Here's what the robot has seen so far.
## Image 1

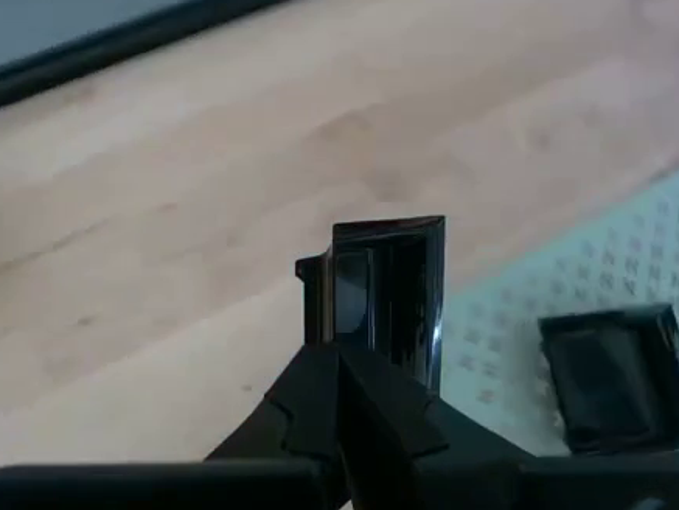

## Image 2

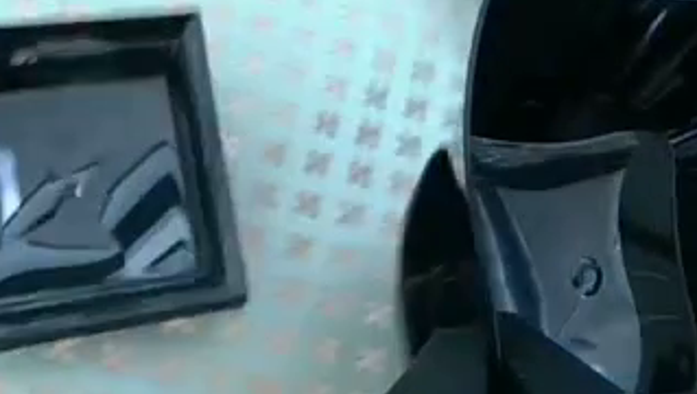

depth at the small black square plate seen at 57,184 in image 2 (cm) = 15
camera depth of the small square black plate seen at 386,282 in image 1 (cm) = 12
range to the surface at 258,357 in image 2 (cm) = 17
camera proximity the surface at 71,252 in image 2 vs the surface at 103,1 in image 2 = surface at 71,252 in image 2
